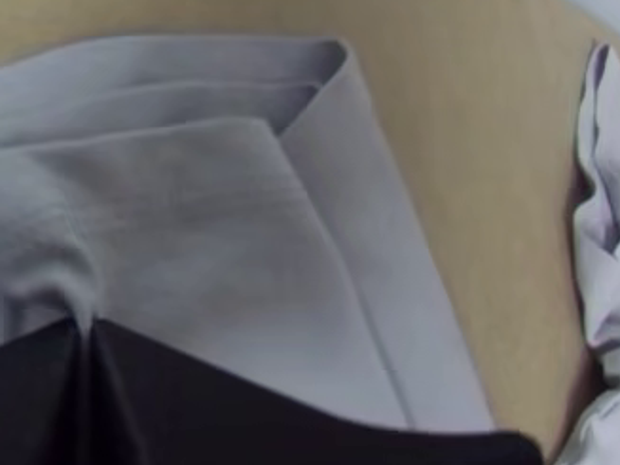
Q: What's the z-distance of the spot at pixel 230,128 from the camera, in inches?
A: 5.5 inches
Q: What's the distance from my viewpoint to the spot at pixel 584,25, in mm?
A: 317 millimetres
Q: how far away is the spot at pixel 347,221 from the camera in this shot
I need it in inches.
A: 6.6 inches
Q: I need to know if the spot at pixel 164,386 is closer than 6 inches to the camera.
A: yes
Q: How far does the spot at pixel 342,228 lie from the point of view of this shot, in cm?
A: 16.4 centimetres
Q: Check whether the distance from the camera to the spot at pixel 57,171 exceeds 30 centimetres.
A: no
